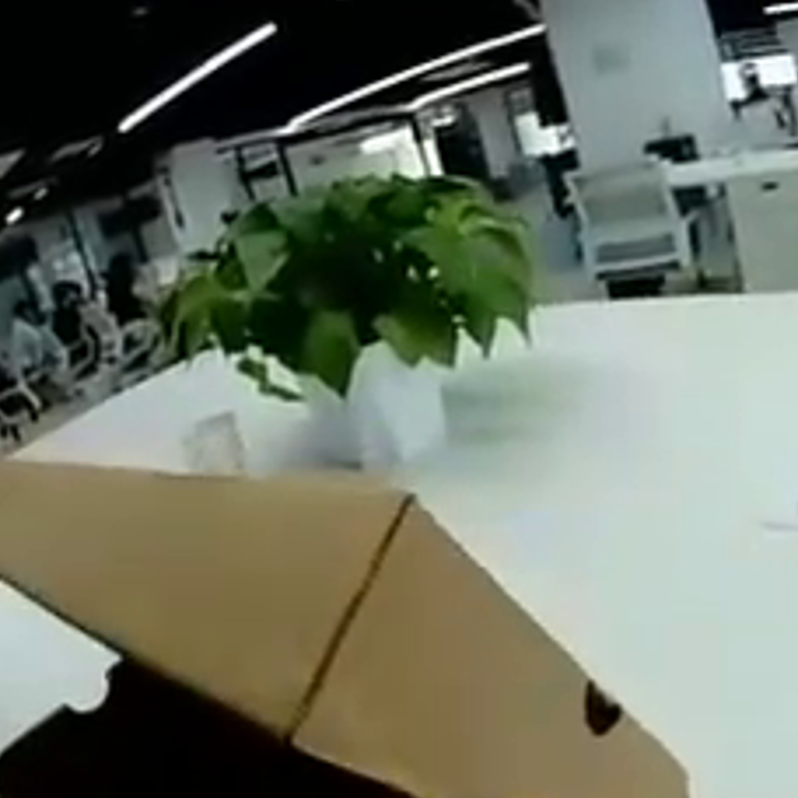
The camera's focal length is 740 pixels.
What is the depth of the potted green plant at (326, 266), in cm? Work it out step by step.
Actual span ≈ 24.0 cm
Endpoints: (253, 207), (449, 365)
Span in pixels = √((449 - 253)² + (365 - 207)²) = 252 px
Distance = focal length × actual span / span in pixels = 740 × 24.0 / 252 = 70.5 cm
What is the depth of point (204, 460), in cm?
78.6
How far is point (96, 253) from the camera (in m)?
5.635
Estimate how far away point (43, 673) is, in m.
0.535
